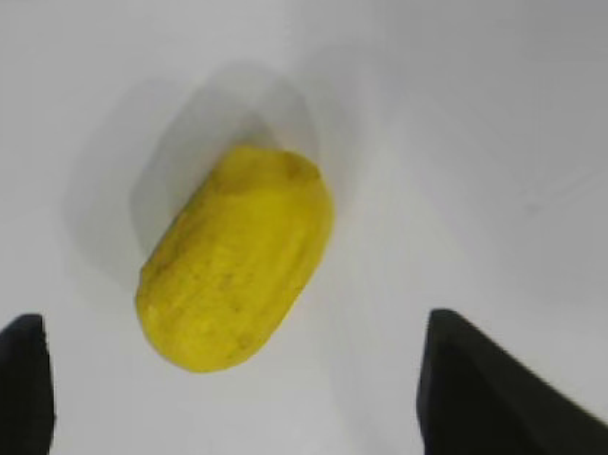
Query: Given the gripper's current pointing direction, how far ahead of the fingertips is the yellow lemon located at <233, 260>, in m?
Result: 0.069 meters
